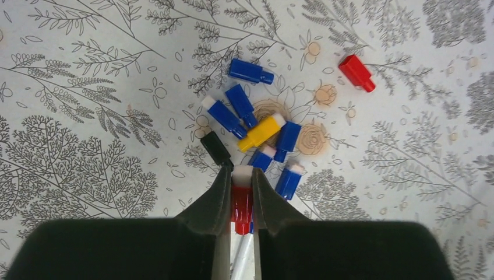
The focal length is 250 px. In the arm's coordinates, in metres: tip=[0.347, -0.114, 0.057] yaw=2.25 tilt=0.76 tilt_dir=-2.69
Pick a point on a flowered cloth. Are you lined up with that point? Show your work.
Flowered cloth: pixel (87, 116)
Where the gripper would land if lowered vertically: (232, 159)
Gap right in the picture ≈ -0.102 m
Gap up in the picture ≈ 0.032 m
Picture right, in the arm's axes = (cos(yaw), sin(yaw)) = (cos(2.25), sin(2.25)) = (-0.628, 0.778)
Picture up, in the arm's axes = (-sin(yaw), cos(yaw)) = (-0.778, -0.628)
Move = gap right · picture right + gap up · picture up = -0.102 · (-0.628, 0.778) + 0.032 · (-0.778, -0.628) = (0.039, -0.099) m
Target = tip + move = (0.347, -0.114) + (0.039, -0.099) = (0.386, -0.213) m
Length of the move = √(0.039² + (-0.099)²) = 0.106 m
Lined up (within 0.02 m)? 0.106 ≥ 0.02, so no
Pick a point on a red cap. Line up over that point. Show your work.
Red cap: pixel (241, 205)
Where the gripper would land if lowered vertically: (232, 159)
Gap right in the picture ≈ -0.006 m (measured parallel to the ground, though from here the point appears right of the landing spot)
Gap up in the picture ≈ -0.011 m
Picture right, in the arm's axes = (cos(yaw), sin(yaw)) = (cos(2.25), sin(2.25)) = (-0.628, 0.778)
Picture up, in the arm's axes = (-sin(yaw), cos(yaw)) = (-0.778, -0.628)
Move = gap right · picture right + gap up · picture up = -0.006 · (-0.628, 0.778) + (-0.011) · (-0.778, -0.628) = (0.012, 0.002) m
Target = tip + move = (0.347, -0.114) + (0.012, 0.002) = (0.359, -0.112) m
Length of the move = √(0.012² + 0.002²) = 0.012 m
Already lined up (within 0.02 m)? 0.012 < 0.02, so yes
